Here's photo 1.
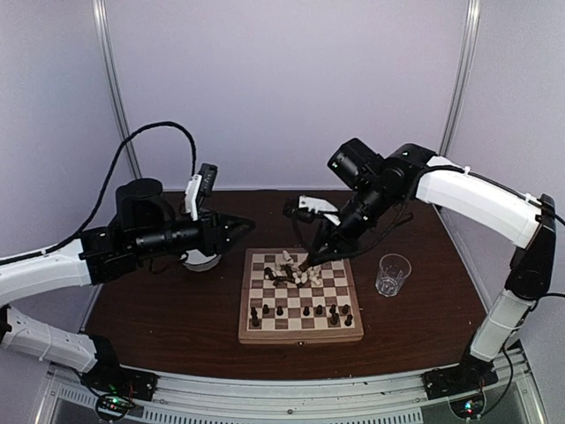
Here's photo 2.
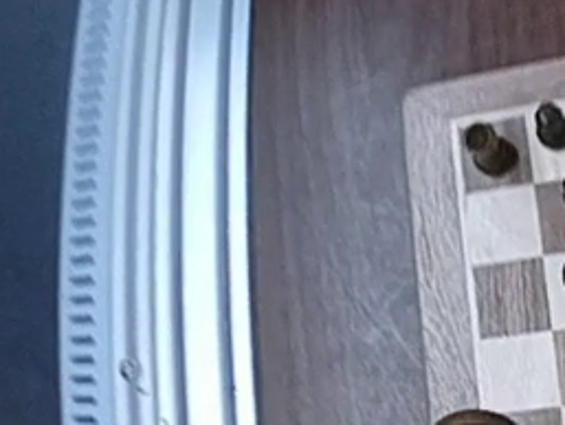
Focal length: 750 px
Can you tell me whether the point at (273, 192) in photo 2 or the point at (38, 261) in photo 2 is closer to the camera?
the point at (273, 192) in photo 2

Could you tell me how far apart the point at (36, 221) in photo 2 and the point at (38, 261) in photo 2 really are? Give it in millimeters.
24 millimeters

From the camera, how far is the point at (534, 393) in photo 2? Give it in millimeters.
278 millimeters

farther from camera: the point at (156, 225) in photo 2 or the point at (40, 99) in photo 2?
the point at (40, 99) in photo 2

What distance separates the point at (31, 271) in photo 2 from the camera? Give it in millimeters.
440 millimeters

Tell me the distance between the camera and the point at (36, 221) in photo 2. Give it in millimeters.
446 millimeters

